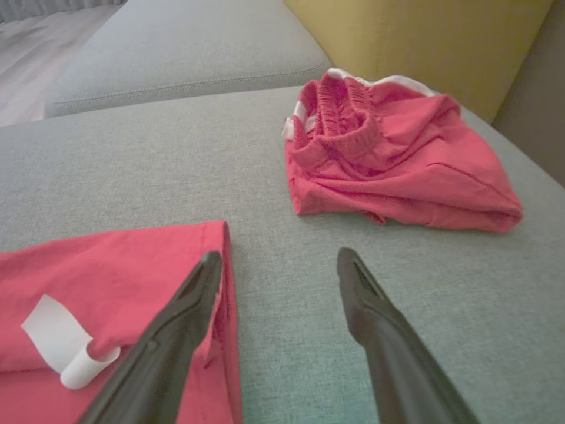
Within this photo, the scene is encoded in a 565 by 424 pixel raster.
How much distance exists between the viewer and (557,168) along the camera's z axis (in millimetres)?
515

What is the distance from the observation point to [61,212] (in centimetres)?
21.2

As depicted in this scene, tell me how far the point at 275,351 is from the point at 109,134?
27.6cm

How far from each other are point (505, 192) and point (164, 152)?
0.268m

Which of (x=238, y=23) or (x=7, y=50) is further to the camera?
(x=7, y=50)

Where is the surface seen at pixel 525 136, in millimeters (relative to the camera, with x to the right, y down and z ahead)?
(454, -141, 552)

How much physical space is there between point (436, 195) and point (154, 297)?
0.177 meters

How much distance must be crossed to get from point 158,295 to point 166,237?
4.2 centimetres

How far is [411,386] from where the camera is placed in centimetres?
5.9

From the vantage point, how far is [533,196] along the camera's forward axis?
23.2 centimetres

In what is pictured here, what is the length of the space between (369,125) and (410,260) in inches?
3.53

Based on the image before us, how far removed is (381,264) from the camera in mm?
184

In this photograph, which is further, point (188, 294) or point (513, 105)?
point (513, 105)

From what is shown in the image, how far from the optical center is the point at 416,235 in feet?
0.657

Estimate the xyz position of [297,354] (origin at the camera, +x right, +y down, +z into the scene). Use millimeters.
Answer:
(8, 75, 147)

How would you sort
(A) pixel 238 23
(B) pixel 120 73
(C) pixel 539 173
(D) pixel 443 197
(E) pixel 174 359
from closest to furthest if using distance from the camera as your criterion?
(E) pixel 174 359 < (D) pixel 443 197 < (C) pixel 539 173 < (B) pixel 120 73 < (A) pixel 238 23

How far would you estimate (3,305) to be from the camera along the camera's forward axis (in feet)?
0.469

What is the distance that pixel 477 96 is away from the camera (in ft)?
1.792

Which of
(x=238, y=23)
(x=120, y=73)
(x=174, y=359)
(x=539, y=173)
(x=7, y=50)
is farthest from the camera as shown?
(x=7, y=50)

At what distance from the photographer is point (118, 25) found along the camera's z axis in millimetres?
708

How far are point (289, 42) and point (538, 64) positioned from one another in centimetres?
44.1

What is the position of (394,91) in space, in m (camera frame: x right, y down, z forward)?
(0.088, -0.095, 0.239)

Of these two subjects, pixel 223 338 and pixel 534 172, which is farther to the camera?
pixel 534 172
